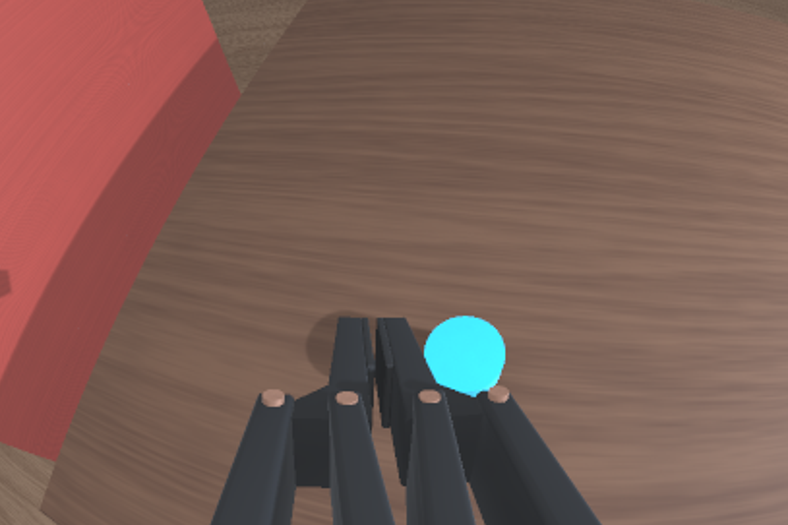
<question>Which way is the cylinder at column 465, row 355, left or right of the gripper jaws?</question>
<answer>Right, I think.</answer>
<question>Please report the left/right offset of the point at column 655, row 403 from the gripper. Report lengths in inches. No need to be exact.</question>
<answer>Just about 7in to the right.</answer>
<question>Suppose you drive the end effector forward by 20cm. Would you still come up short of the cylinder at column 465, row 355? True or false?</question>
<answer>False</answer>
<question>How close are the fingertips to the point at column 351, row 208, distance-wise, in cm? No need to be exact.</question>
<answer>Close to 21cm.</answer>
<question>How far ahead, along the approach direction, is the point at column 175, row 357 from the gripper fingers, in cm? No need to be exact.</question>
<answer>Roughly 14cm ahead of the tips.</answer>
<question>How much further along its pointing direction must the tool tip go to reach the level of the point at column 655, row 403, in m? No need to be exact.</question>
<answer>I'd say 0.05m.</answer>
